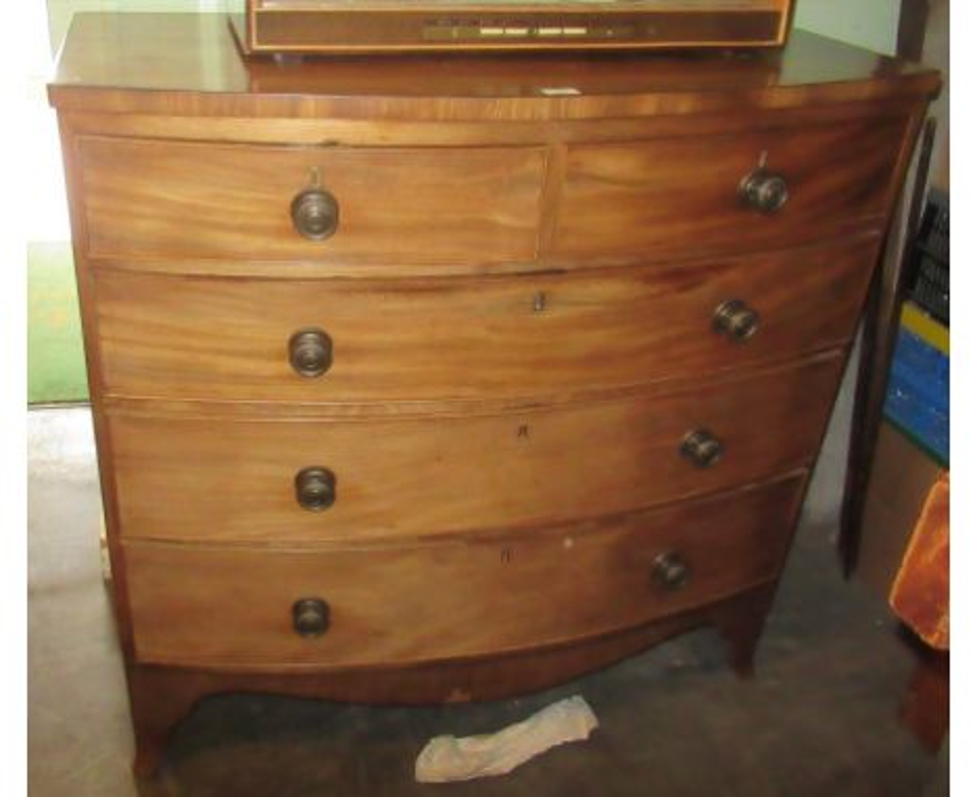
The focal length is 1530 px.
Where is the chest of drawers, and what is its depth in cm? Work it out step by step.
Position in the image: (458, 347)
Edges: (101, 435), (877, 253)
Size in pixels = sqrt((877 - 101)**2 + (435 - 253)**2) = 797 px
Physical size ~ 96.8 cm
Distance from the camera = focal length * physical size / size in pixels = 1530 * 96.8 / 797 = 185.8 cm
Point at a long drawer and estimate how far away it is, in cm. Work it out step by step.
Position in the image: (470, 328)
Edges: (101, 347), (859, 303)
Size in pixels = sqrt((859 - 101)**2 + (347 - 303)**2) = 759 px
Physical size ~ 90.3 cm
Distance from the camera = focal length * physical size / size in pixels = 1530 * 90.3 / 759 = 182.0 cm
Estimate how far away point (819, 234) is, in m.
1.94
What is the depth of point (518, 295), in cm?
180.6
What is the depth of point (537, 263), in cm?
178.6
